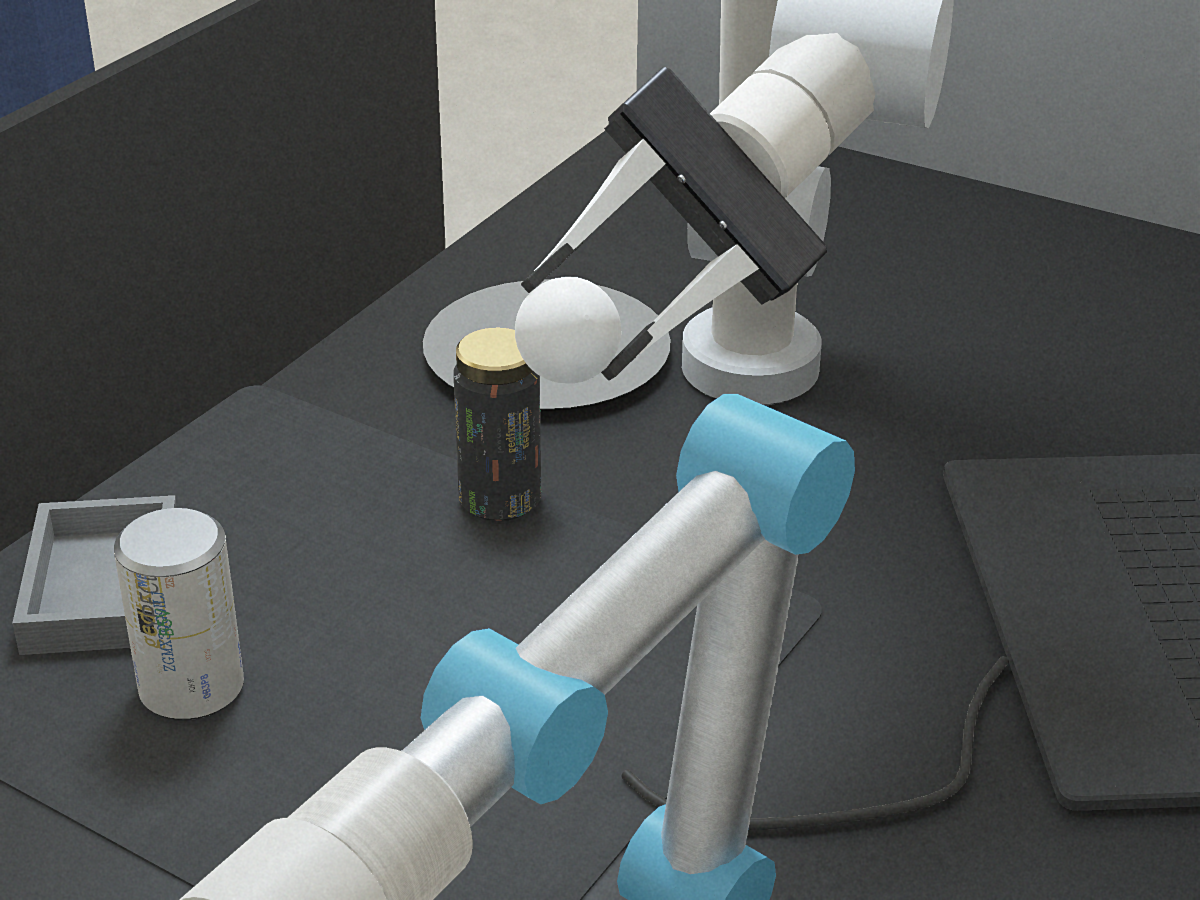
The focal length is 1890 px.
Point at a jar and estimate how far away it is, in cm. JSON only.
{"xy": [496, 426], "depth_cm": 130.2}
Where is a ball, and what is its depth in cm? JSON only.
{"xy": [567, 330], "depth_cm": 97.9}
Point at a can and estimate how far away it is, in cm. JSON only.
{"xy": [180, 613], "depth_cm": 112.9}
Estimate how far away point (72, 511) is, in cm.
132.1
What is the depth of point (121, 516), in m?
1.328
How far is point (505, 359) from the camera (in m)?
1.287
